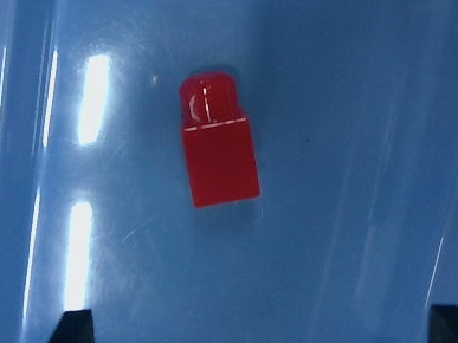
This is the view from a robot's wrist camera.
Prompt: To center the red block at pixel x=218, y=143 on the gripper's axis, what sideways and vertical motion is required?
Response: The in-plane displacement from the gripper axis to the red block at pixel x=218, y=143 amounts to 12 mm to the left and 37 mm up.

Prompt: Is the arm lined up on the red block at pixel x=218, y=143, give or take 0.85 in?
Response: No

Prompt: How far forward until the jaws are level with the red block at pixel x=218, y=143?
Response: The remaining forward travel before the fingers are even with the red block at pixel x=218, y=143 is 95 mm.

